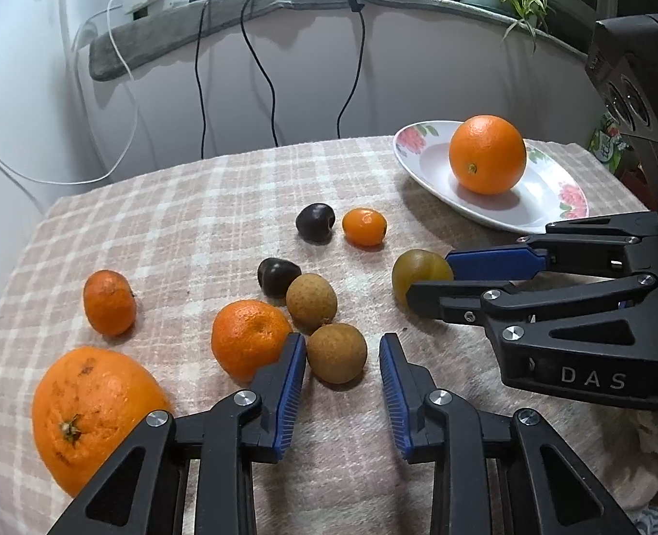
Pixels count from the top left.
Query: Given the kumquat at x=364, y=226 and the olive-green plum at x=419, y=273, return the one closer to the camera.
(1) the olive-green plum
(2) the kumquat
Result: (1)
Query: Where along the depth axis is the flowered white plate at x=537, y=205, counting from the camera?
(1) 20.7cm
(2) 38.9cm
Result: (1)
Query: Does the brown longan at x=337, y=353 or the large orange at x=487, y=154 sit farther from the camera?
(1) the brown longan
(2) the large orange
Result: (2)
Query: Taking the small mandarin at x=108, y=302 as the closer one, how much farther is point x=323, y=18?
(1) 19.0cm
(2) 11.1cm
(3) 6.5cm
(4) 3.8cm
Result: (1)
